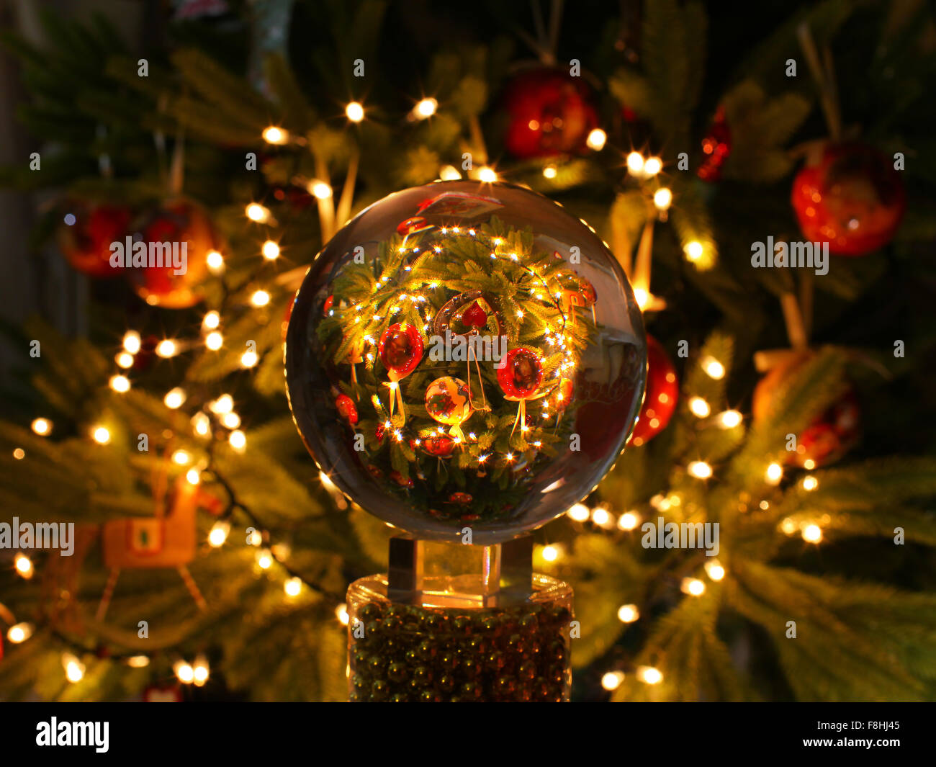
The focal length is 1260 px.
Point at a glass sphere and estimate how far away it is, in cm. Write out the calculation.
Pixel: (465, 361)
Edge pixels: (367, 209), (564, 510)
Size in pixels = √((564 − 367)² + (510 − 209)²) = 360 px
True size ≈ 11.7 cm
Depth = focal length × true size ÷ size in pixels = 1260 × 11.7 ÷ 360 = 41.0 cm
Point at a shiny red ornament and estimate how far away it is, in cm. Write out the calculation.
Pixel: (849, 199)
Edge pixels: (799, 171), (897, 227)
Size in pixels = √((897 − 799)² + (227 − 171)²) = 113 px
True size ≈ 5.3 cm
Depth = focal length × true size ÷ size in pixels = 1260 × 5.3 ÷ 113 = 59.1 cm
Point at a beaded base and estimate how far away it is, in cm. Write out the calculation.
Pixel: (459, 647)
Edge pixels: (349, 647), (568, 647)
Size in pixels = 568 − 349 = 219 px
True size ≈ 7.4 cm
Depth = focal length × true size ÷ size in pixels = 1260 × 7.4 ÷ 219 = 42.6 cm
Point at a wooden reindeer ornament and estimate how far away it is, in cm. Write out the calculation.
Pixel: (156, 536)
Edge pixels: (96, 617), (203, 492)
Size in pixels = √((203 − 96)² + (617 − 492)²) = 165 px
True size ≈ 7.9 cm
Depth = focal length × true size ÷ size in pixels = 1260 × 7.9 ÷ 165 = 60.3 cm
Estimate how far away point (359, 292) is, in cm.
41.2
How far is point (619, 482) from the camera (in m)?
0.615
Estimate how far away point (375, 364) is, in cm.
40.7
